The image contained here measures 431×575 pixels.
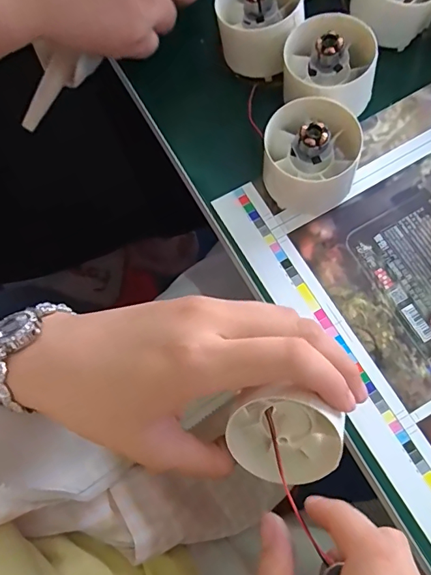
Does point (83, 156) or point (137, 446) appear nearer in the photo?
point (137, 446)

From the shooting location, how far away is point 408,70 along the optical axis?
302mm

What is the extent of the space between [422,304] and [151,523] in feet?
0.748

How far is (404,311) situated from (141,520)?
22.0 cm

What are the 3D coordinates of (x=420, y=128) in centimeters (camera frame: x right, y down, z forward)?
(12.8, -9.8, 28.6)

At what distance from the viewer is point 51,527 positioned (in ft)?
0.946

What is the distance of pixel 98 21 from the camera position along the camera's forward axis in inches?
10.28

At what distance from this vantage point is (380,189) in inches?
10.75

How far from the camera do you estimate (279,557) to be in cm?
16.8

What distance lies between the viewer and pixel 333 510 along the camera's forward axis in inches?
6.36

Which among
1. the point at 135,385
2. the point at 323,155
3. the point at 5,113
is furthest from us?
the point at 5,113

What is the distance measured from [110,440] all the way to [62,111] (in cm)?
39.2

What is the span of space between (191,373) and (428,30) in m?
0.283

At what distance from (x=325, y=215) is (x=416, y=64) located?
0.413 feet

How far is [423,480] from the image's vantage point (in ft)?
0.692

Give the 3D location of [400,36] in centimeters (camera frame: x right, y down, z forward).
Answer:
(11.8, -15.7, 29.9)

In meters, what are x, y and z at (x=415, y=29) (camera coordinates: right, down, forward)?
(0.126, -0.160, 0.295)

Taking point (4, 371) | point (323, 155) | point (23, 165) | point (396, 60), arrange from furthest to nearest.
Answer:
point (23, 165), point (396, 60), point (323, 155), point (4, 371)

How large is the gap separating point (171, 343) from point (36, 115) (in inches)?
7.80

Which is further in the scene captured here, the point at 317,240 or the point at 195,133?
the point at 195,133

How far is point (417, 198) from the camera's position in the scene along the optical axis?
26.8 cm

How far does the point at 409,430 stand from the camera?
221 millimetres

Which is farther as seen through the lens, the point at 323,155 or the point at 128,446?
the point at 323,155
